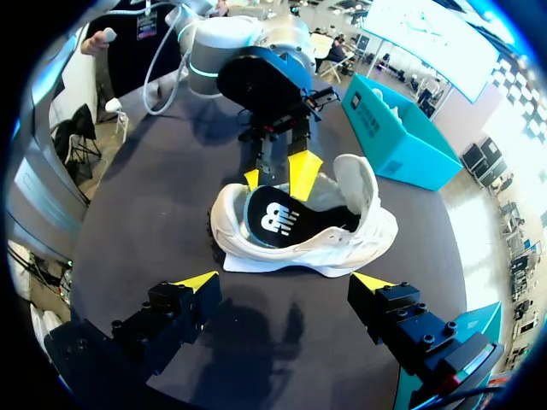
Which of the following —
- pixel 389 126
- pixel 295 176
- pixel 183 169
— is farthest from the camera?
pixel 389 126

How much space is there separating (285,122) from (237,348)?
288 millimetres

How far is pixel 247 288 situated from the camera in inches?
8.91

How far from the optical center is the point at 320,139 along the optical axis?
0.416 meters

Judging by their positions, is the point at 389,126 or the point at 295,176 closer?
the point at 295,176

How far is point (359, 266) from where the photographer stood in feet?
0.780

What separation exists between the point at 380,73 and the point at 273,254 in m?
6.611

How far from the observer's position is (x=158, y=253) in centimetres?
21.8

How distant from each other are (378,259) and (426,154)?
275 millimetres

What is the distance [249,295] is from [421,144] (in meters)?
0.436

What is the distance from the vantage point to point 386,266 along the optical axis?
28.3 centimetres

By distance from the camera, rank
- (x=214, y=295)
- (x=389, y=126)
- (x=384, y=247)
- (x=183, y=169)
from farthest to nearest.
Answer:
(x=389, y=126) → (x=183, y=169) → (x=384, y=247) → (x=214, y=295)

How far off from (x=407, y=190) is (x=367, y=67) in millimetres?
5427

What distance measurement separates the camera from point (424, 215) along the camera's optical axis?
373 mm

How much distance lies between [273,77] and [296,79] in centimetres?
3.2

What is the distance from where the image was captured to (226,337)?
186 millimetres

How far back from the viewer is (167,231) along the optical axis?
0.237 m

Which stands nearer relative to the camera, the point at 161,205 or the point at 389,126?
the point at 161,205

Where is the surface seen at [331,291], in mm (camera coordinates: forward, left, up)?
(245, -69, -123)

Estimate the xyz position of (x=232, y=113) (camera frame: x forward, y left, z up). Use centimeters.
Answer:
(41.0, 14.1, 25.5)

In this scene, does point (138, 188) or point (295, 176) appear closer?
point (295, 176)

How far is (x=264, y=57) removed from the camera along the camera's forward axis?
121 mm

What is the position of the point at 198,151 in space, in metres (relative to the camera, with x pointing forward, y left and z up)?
(0.326, 0.178, 0.120)
